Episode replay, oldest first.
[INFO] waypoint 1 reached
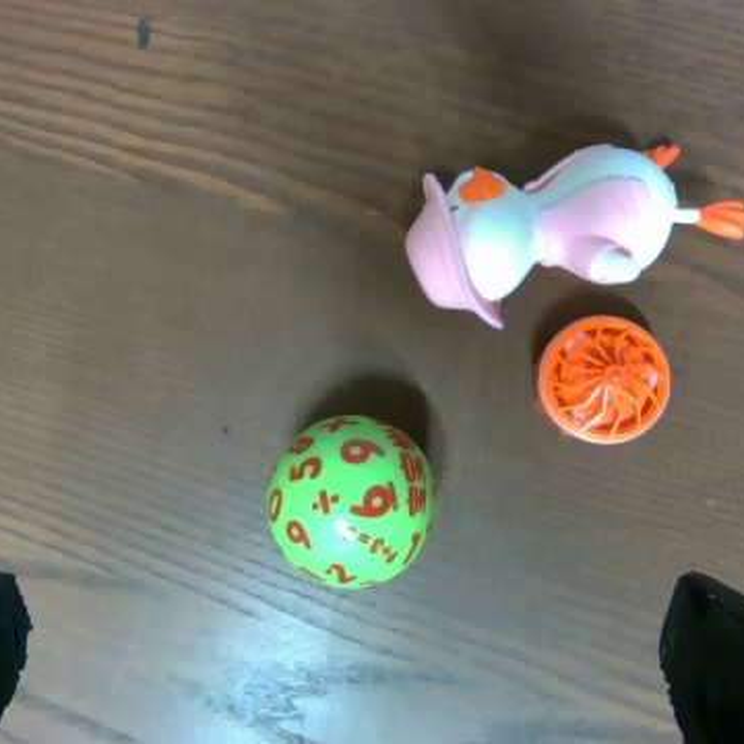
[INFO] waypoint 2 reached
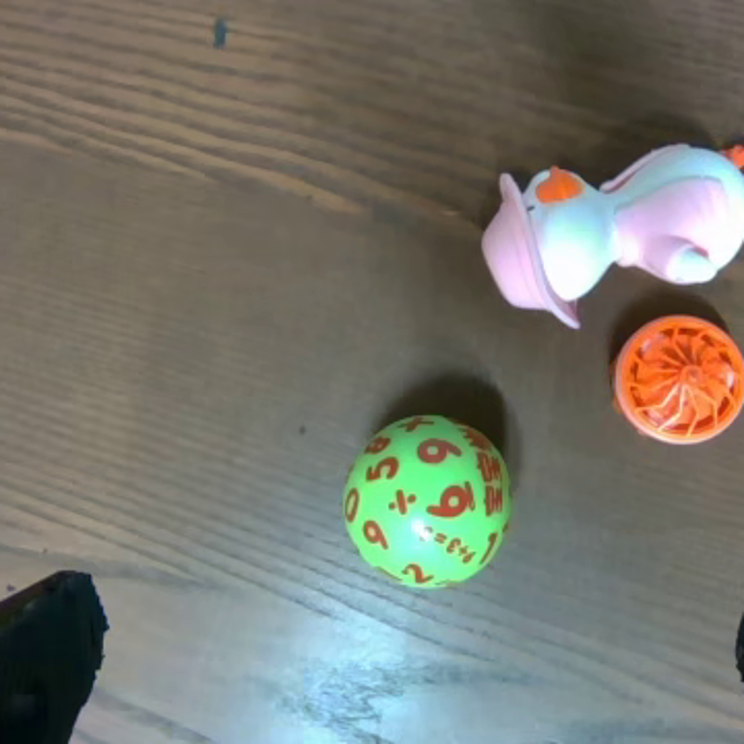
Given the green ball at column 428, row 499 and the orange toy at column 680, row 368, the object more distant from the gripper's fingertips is the orange toy.
